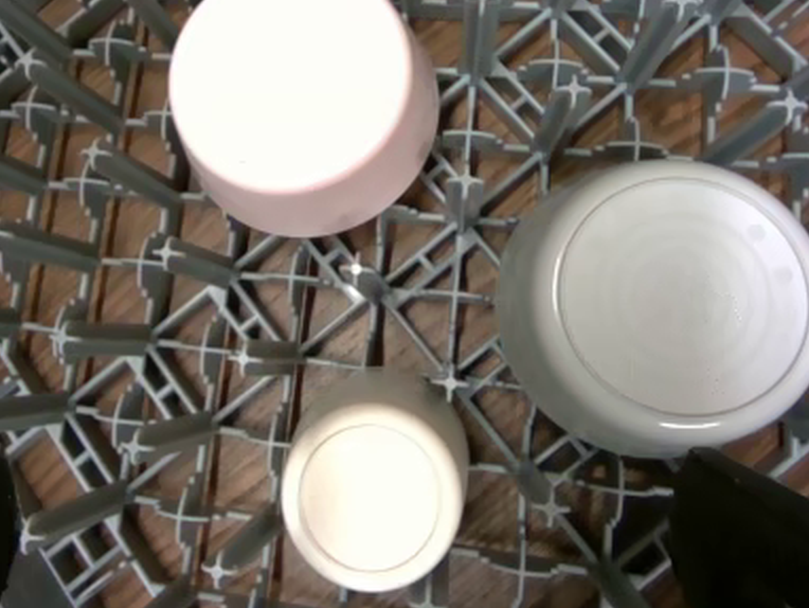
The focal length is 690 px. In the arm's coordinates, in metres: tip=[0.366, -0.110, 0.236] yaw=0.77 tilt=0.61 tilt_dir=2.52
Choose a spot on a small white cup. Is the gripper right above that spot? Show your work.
Small white cup: at (373, 486)
Going straight down, the gripper lands at: (391, 407)
Offset right in the image: about -0.006 m
Offset up in the image: about -0.025 m
Image right, in the arm's axes = (cos(yaw), sin(yaw)) = (cos(0.77), sin(0.77)) = (0.718, 0.696)
Image up, in the arm's axes = (-sin(yaw), cos(yaw)) = (-0.696, 0.718)
Move = offset right * image right + offset up * image up = -0.006 * (0.718, 0.696) + (-0.025) * (-0.696, 0.718) = (0.013, -0.022) m
New position = tip + move = (0.366, -0.110) + (0.013, -0.022) = (0.379, -0.132) m
Length of the move = sqrt(0.013^2 + (-0.022)^2) = 0.026 m
Lined up (within 0.02 m)? 0.026 >= 0.02, so no
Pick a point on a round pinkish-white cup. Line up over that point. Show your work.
Round pinkish-white cup: at (301, 94)
Going straight down, the gripper lands at: (391, 407)
Offset right in the image: about -0.036 m
Offset up in the image: about 0.115 m
Image right, in the arm's axes = (cos(yaw), sin(yaw)) = (cos(0.77), sin(0.77)) = (0.718, 0.696)
Image up, in the arm's axes = (-sin(yaw), cos(yaw)) = (-0.696, 0.718)
Move = offset right * image right + offset up * image up = -0.036 * (0.718, 0.696) + 0.115 * (-0.696, 0.718) = (-0.106, 0.058) m
New position = tip + move = (0.366, -0.110) + (-0.106, 0.058) = (0.260, -0.052) m
Length of the move = sqrt((-0.106)^2 + 0.058^2) = 0.121 m
Lined up to begin with (within 0.02 m)? 0.121 >= 0.02, so no
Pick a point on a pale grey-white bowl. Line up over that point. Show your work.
Pale grey-white bowl: at (666, 310)
Going straight down, the gripper lands at: (391, 407)
Offset right in the image: about 0.091 m
Offset up in the image: about 0.031 m
Image right, in the arm's axes = (cos(yaw), sin(yaw)) = (cos(0.77), sin(0.77)) = (0.718, 0.696)
Image up, in the arm's axes = (-sin(yaw), cos(yaw)) = (-0.696, 0.718)
Move = offset right * image right + offset up * image up = 0.091 * (0.718, 0.696) + 0.031 * (-0.696, 0.718) = (0.044, 0.086) m
New position = tip + move = (0.366, -0.110) + (0.044, 0.086) = (0.410, -0.024) m
Length of the move = sqrt(0.044^2 + 0.086^2) = 0.097 m
Lined up to begin with (within 0.02 m)? 0.097 >= 0.02, so no
